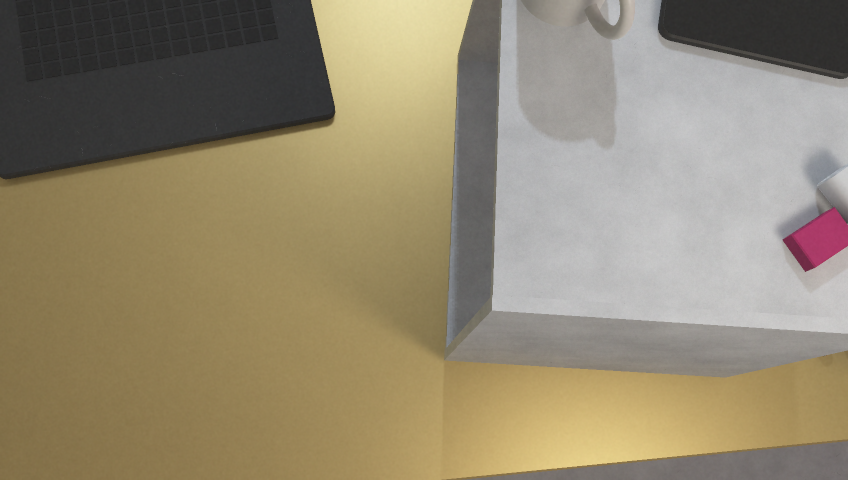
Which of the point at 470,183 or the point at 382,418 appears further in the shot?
the point at 470,183

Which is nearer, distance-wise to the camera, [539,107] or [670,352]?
[539,107]

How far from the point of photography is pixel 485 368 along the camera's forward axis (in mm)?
875

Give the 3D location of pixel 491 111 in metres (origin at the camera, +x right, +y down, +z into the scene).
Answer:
(0.073, -0.139, 0.934)

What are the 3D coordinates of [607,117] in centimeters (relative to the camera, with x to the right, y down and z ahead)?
(13.3, -8.9, 62.7)

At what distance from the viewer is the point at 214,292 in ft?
2.855

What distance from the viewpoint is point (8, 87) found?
0.893m

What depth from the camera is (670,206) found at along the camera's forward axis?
2.016 ft

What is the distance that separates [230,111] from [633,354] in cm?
47.7

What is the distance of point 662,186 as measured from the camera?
0.618 m

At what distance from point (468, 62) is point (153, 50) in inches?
13.28

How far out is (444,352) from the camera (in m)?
0.875

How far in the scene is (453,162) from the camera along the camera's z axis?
0.925 m

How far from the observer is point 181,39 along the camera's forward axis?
922mm

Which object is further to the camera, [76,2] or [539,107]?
[76,2]

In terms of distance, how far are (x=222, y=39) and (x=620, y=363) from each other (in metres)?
0.533

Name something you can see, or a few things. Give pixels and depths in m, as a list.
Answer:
- block (818, 239): 0.602 m

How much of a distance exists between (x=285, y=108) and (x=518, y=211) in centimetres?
39.4
